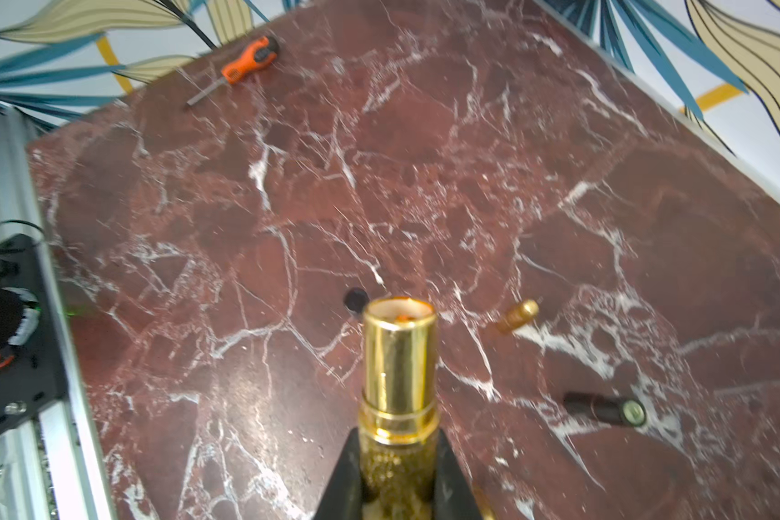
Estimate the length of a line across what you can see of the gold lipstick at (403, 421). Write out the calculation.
Physical span ≈ 1.8 cm
Endpoints: (359, 421), (438, 421)
Span in pixels = 438 - 359 = 79 px
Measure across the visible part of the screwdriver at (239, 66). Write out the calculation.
Physical span ≈ 14.8 cm
Endpoints: (186, 103), (277, 42)
Span in pixels = sqrt((277 - 186)^2 + (103 - 42)^2) = 110 px
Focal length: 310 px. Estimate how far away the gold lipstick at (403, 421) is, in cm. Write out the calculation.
Depth = focal length * physical span / span in pixels = 310 * 1.8 / 79 = 7.1 cm
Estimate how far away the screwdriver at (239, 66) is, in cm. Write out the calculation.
Depth = focal length * physical span / span in pixels = 310 * 14.8 / 110 = 41.7 cm
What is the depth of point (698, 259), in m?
0.315
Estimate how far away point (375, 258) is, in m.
0.335
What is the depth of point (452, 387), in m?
0.290
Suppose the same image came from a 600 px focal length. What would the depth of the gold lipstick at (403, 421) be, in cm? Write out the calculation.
Depth = focal length * physical span / span in pixels = 600 * 1.8 / 79 = 13.7 cm
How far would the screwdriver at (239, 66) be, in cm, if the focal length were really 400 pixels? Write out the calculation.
Depth = focal length * physical span / span in pixels = 400 * 14.8 / 110 = 53.8 cm
